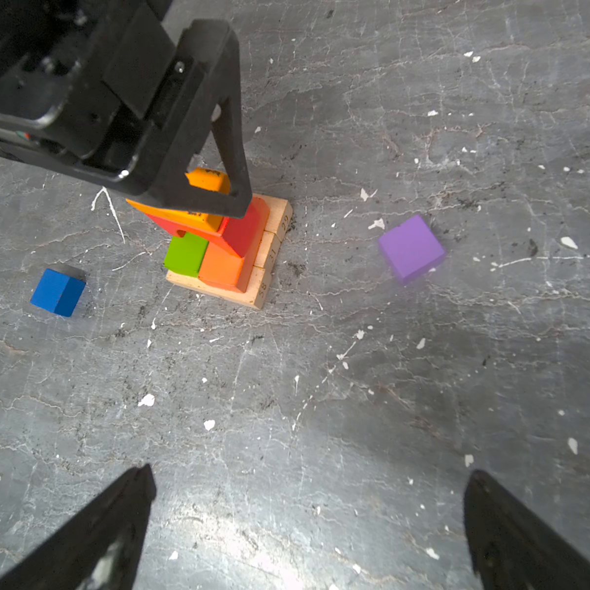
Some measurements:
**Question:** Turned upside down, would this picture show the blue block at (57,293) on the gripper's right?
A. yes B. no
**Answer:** A

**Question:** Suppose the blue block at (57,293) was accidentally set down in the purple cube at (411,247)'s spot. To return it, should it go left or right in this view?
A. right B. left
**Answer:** B

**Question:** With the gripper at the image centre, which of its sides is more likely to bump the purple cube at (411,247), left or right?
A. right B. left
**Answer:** A

